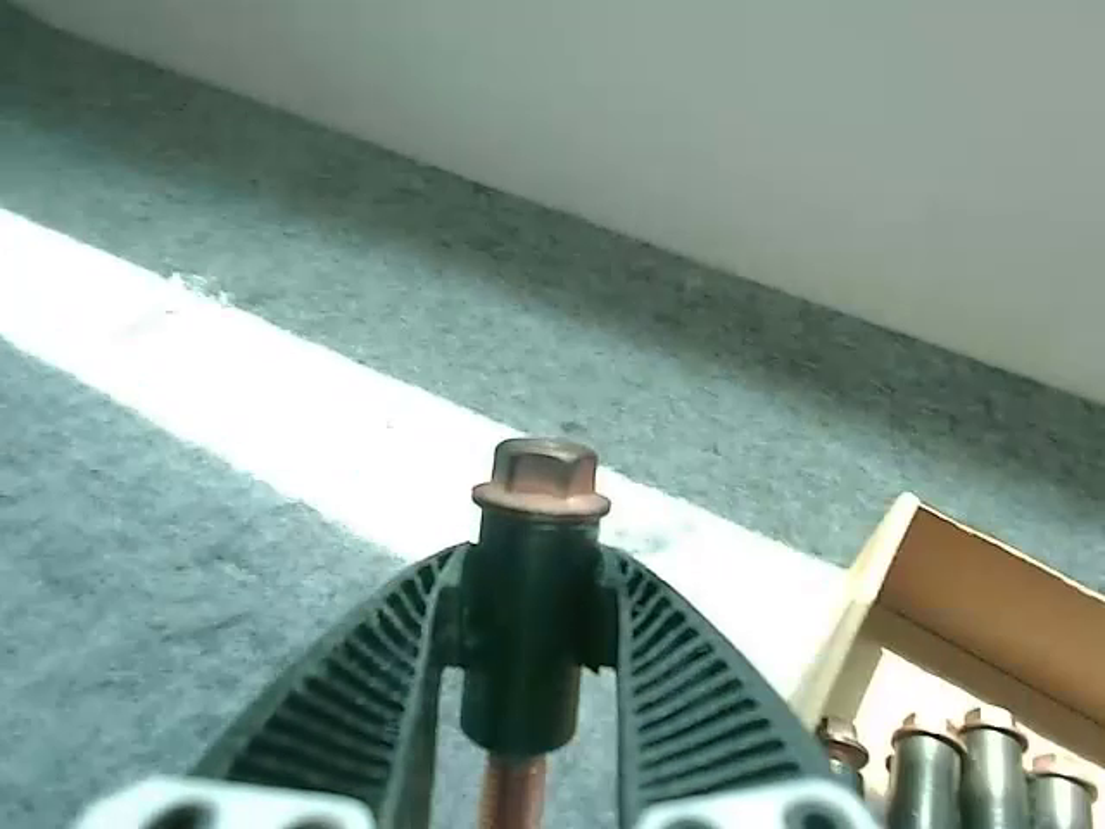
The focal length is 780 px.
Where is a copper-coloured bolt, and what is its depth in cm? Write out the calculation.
Position in the image: (543, 475)
Edge pixels: (541, 439), (541, 517)
Size in pixels = 517 - 439 = 78 px
True size ≈ 1.1 cm
Depth = focal length * true size / size in pixels = 780 * 1.1 / 78 = 11.0 cm
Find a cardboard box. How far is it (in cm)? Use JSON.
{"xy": [953, 622], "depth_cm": 27.0}
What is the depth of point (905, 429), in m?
0.369
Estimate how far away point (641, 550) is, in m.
0.285
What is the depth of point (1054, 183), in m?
0.367
